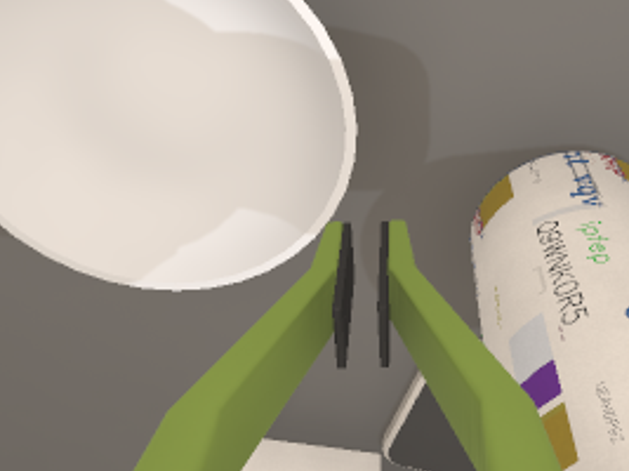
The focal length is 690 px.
In this image, the depth of the spot at pixel (269, 78) is roughly 207 mm.
Judging by eye, the bowl seen at (135, 95) is 216 mm from the camera.
The spot at pixel (333, 88) sits 189 mm from the camera.
The distance between the camera and the spot at pixel (224, 248) comes out to 230 mm.
Comparing the spot at pixel (371, 359) and the spot at pixel (163, 69), the smaller distance from the camera belongs to the spot at pixel (163, 69).
The distance from the camera to the spot at pixel (533, 184) is 202 mm.
The image puts the spot at pixel (118, 50) at a depth of 207 mm.
